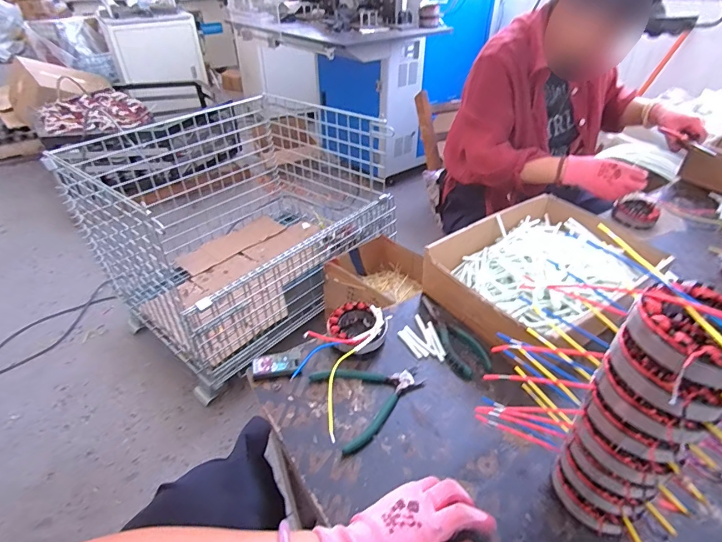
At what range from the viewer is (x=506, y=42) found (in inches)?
35.69

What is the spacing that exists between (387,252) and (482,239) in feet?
1.89

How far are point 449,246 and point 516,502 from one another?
37.9 cm

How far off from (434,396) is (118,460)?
0.96 metres

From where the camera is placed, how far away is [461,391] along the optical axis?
550 millimetres

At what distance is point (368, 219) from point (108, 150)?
895 millimetres

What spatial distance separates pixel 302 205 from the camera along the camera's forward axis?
1.79 m

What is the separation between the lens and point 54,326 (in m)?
1.45

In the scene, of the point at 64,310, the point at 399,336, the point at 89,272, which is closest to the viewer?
the point at 399,336

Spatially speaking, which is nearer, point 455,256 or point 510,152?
point 455,256

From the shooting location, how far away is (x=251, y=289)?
108.1cm

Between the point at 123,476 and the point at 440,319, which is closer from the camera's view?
the point at 440,319

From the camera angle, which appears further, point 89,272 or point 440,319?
point 89,272

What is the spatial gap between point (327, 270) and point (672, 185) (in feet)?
2.99

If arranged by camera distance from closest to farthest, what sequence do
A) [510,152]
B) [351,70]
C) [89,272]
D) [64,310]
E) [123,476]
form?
[510,152]
[123,476]
[64,310]
[89,272]
[351,70]

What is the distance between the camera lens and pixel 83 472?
1.05 meters

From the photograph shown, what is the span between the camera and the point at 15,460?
1087 mm

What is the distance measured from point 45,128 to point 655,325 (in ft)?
8.43

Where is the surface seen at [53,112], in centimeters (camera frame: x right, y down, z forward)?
(-163.9, -84.4, 217.6)

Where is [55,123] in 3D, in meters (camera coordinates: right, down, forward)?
(-1.565, -0.757, 2.092)

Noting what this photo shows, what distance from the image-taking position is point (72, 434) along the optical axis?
113.2cm

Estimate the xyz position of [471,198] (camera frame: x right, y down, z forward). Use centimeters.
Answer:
(29.7, -19.5, 109.8)

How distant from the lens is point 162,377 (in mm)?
1271
